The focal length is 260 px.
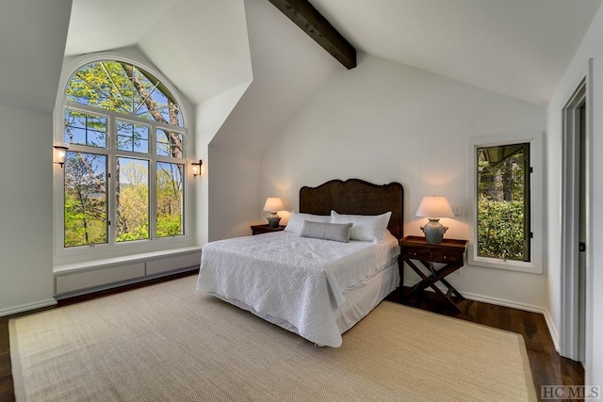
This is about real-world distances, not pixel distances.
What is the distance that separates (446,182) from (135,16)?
448 cm

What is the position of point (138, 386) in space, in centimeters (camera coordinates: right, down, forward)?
(-108, 122, 170)

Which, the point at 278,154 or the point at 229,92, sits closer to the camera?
the point at 229,92

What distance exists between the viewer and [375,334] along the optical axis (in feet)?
7.66

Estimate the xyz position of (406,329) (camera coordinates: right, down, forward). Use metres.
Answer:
(0.98, 1.21, 2.41)

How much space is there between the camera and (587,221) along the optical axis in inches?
59.6

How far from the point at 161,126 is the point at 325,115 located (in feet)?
9.26

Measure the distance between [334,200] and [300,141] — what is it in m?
1.34

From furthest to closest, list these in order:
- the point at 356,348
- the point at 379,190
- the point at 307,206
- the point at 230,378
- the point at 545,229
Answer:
the point at 307,206 → the point at 379,190 → the point at 545,229 → the point at 356,348 → the point at 230,378

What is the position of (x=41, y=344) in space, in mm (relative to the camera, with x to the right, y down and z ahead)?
(-2203, 1216, 2188)

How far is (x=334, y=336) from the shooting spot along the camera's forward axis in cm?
203

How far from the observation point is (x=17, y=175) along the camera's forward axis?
2.80m

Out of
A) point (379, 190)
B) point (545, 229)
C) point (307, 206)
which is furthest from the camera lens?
point (307, 206)

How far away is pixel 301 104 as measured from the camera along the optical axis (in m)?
4.76

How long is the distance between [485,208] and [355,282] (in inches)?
78.8

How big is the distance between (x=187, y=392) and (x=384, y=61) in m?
4.42

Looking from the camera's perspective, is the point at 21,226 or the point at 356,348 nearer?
the point at 356,348

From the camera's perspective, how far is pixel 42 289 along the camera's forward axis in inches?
117

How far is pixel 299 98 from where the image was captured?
181 inches

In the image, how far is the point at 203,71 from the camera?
4.04 m

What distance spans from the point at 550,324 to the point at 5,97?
19.2ft

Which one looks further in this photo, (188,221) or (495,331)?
(188,221)

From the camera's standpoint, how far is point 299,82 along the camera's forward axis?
4.27 metres
